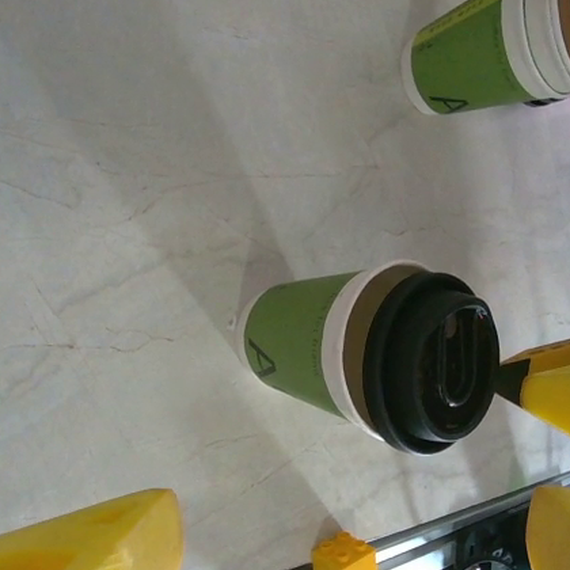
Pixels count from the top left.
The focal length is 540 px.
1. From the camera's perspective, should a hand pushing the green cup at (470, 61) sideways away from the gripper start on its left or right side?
Left.
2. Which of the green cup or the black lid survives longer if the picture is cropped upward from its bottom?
The green cup.
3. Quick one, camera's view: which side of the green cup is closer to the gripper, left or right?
Left.
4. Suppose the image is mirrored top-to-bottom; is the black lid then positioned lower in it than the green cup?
No.
